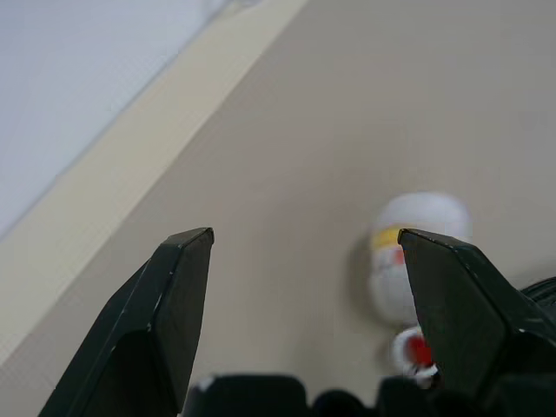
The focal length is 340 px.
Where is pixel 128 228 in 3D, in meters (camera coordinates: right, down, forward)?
(-0.137, 0.017, 0.313)

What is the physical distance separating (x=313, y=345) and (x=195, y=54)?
419 mm

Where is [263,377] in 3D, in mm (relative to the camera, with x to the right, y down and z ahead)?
(-2, 27, 55)

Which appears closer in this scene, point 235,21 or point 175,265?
point 175,265

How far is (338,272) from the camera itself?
20.3cm

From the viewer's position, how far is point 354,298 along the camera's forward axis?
19.0cm

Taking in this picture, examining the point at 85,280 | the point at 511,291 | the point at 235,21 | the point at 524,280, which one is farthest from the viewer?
the point at 235,21

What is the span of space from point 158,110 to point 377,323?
0.351 meters

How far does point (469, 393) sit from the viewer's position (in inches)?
2.68

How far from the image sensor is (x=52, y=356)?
26.2 cm

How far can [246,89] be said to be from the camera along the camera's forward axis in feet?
1.219

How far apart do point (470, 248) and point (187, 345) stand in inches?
2.60

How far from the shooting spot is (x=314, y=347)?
7.27 inches

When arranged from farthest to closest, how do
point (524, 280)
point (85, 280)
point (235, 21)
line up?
point (235, 21) > point (85, 280) > point (524, 280)

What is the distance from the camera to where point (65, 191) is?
39.2 centimetres

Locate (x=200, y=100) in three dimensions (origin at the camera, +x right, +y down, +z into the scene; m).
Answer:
(-0.088, -0.124, 0.388)

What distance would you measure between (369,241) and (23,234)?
1.247 feet

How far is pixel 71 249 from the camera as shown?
0.328 m

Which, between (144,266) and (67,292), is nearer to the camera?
(144,266)

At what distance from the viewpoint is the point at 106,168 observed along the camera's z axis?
0.381 meters

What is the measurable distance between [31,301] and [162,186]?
156mm

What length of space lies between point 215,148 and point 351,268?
19.1 centimetres

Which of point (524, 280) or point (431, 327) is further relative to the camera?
point (524, 280)
